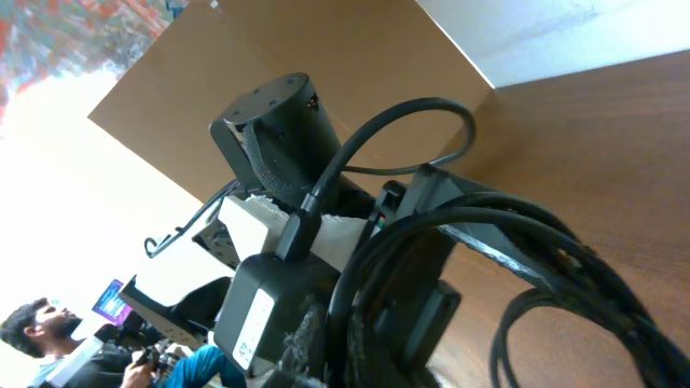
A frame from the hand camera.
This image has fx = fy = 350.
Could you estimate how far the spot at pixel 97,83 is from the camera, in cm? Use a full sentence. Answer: The spot at pixel 97,83 lies at roughly 228.0 cm from the camera.
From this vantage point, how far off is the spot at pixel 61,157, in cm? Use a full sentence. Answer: Relative to the camera, the spot at pixel 61,157 sits at a depth of 228.4 cm.
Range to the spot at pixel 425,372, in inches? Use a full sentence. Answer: The distance from the camera to the spot at pixel 425,372 is 8.2 in.
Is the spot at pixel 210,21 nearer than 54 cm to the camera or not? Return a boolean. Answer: False
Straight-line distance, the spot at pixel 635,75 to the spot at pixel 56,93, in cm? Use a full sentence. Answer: Going straight from the spot at pixel 635,75 to the spot at pixel 56,93 covers 289.6 cm.
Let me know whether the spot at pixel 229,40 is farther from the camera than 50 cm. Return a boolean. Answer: True
